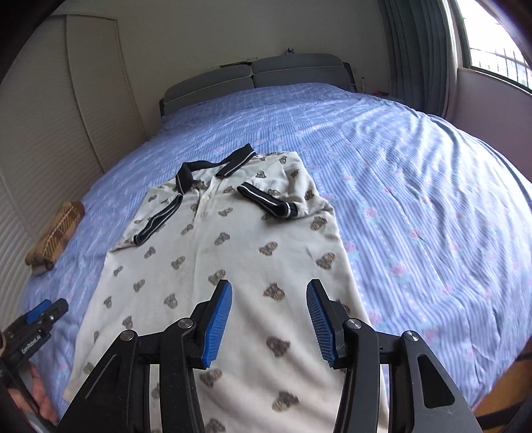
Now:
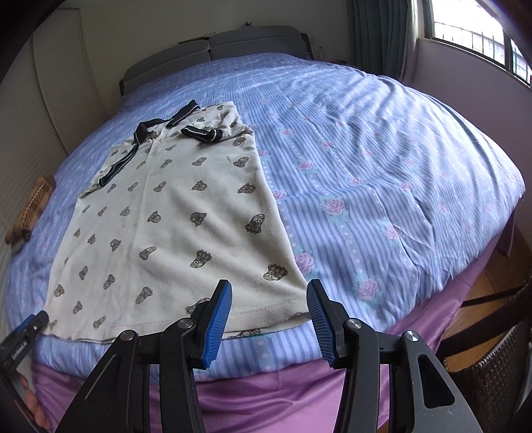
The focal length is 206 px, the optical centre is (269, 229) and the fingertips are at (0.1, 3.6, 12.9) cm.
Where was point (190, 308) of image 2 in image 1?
out of view
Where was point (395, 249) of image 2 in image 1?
[468, 370]
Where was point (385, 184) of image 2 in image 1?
[472, 295]
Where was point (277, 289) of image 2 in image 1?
out of view
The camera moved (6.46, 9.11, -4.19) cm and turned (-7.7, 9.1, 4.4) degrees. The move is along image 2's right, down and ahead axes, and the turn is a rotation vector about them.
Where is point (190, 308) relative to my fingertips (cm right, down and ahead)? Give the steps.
Match in image 1: out of view, so can't triangulate
Depth by eye ≈ 14.2 cm
Right of the camera ≈ -6.1 cm
Down from the camera ≈ 6.1 cm
From the fingertips = (right, down, depth) - fingertips = (-6.1, 6.1, 14.2) - (0.1, 3.6, 12.9) = (-6.2, 2.5, 1.3) cm
Between the fingers? no
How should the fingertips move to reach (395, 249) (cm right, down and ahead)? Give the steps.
Match in image 1: (468, 370)
Lens distortion: too large to triangulate
Depth by eye ≈ 17.6 cm
Right of the camera ≈ 12.6 cm
Down from the camera ≈ 2.0 cm
From the fingertips = (right, down, depth) - fingertips = (12.6, 2.0, 17.6) - (0.1, 3.6, 12.9) = (12.5, -1.6, 4.7) cm
Between the fingers? no
